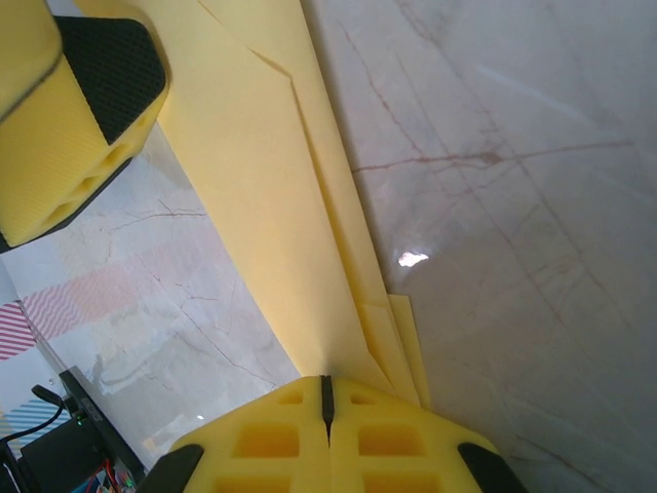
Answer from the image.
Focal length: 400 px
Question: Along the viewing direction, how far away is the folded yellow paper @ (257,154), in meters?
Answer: About 0.080 m

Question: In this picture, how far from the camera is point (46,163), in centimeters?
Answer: About 9.5 cm

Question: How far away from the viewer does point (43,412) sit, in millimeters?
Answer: About 629 mm

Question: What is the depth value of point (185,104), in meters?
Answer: About 0.091 m

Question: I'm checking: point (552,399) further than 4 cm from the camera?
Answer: Yes

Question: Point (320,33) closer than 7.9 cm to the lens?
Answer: Yes

